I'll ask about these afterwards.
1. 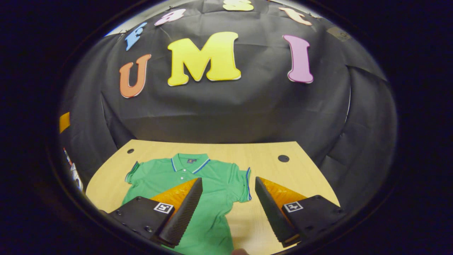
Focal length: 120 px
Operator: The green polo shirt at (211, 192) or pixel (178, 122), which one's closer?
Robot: The green polo shirt at (211, 192).
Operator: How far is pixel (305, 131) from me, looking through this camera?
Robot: Approx. 526 millimetres.
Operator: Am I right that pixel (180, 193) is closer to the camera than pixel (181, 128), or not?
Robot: Yep.
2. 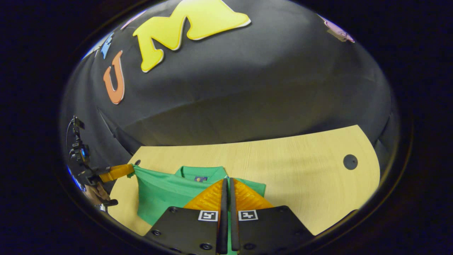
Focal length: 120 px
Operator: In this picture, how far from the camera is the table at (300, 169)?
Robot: Approx. 214 millimetres.
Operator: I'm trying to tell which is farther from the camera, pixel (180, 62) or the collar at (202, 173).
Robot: The collar at (202, 173).
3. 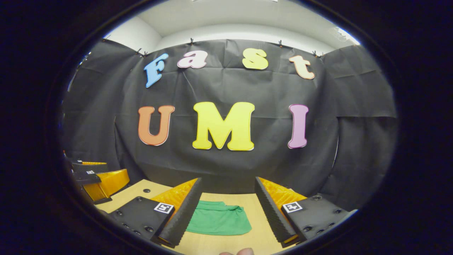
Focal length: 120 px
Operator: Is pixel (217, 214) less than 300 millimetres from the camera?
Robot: Nope.
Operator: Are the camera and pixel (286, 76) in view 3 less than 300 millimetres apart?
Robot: Nope.
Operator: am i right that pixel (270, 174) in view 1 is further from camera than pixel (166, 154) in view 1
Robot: Nope.
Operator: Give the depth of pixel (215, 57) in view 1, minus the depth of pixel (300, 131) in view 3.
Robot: -200 millimetres.
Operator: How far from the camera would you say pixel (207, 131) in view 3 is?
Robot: Approx. 641 millimetres.
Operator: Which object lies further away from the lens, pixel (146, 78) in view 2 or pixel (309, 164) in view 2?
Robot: Pixel (146, 78) in view 2.
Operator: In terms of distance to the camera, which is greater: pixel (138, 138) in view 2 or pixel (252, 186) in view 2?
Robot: Pixel (138, 138) in view 2.
